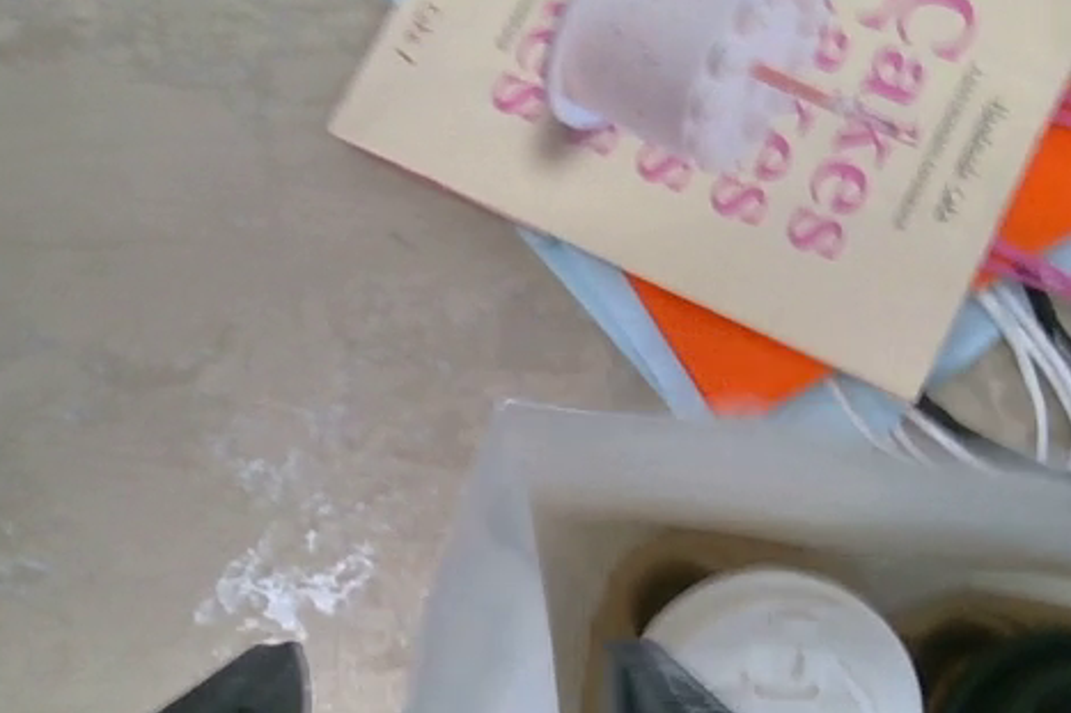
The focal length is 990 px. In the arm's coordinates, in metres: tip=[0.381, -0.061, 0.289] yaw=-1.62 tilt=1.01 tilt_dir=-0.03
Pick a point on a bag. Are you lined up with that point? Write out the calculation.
Bag: pixel (819, 241)
Where the gripper would land if it went straight down: (506, 668)
Gap right in the picture: about 0.129 m
Gap up in the picture: about 0.173 m
Picture right, in the arm's axes = (cos(yaw), sin(yaw)) = (cos(-1.62), sin(-1.62)) = (-0.049, -0.999)
Picture up, in the arm's axes = (-sin(yaw), cos(yaw)) = (0.999, -0.049)
Move = gap right * picture right + gap up * picture up = 0.129 * (-0.049, -0.999) + 0.173 * (0.999, -0.049) = (0.167, -0.137) m
New position = tip + move = (0.381, -0.061) + (0.167, -0.137) = (0.548, -0.198) m
Length of the move = sqrt(0.167^2 + (-0.137)^2) = 0.216 m
Lined up (within 0.02 m)? 0.216 >= 0.02, so no
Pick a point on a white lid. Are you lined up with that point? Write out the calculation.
White lid: pixel (774, 633)
Where the gripper would land if it went straight down: (506, 668)
Gap right in the picture: about 0.083 m
Gap up in the picture: about 0.010 m
Picture right, in the arm's axes = (cos(yaw), sin(yaw)) = (cos(-1.62), sin(-1.62)) = (-0.049, -0.999)
Picture up, in the arm's axes = (-sin(yaw), cos(yaw)) = (0.999, -0.049)
Move = gap right * picture right + gap up * picture up = 0.083 * (-0.049, -0.999) + 0.010 * (0.999, -0.049) = (0.006, -0.083) m
New position = tip + move = (0.381, -0.061) + (0.006, -0.083) = (0.387, -0.144) m
Length of the move = sqrt(0.006^2 + (-0.083)^2) = 0.083 m
Lined up (within 0.02 m)? 0.083 >= 0.02, so no
